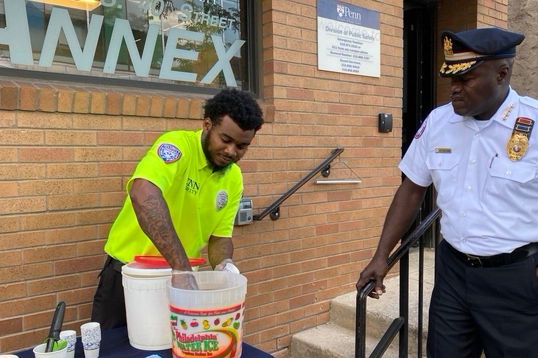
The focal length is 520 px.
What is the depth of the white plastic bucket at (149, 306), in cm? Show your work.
Endpoints: (144, 264), (144, 350)
True size ~ 33.1 cm
Size in the image = 350 - 264 = 86 px
Distance from the camera = focal length * true size / size in the image = 520 * 33.1 / 86 = 200.1 cm
